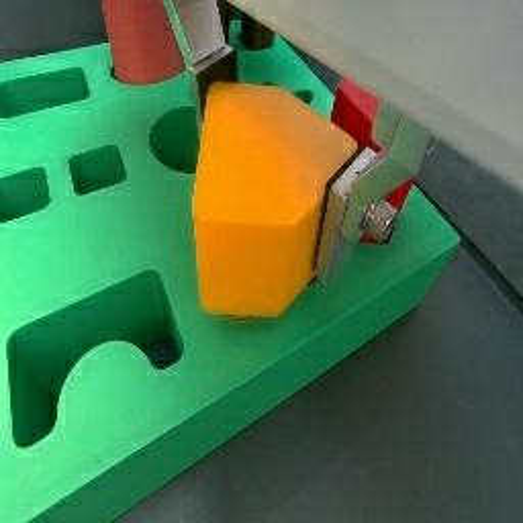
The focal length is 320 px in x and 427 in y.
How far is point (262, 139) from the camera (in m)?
0.127
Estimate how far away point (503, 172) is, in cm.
6.2
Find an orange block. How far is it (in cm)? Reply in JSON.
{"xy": [268, 158], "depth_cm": 12.1}
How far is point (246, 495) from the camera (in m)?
0.151
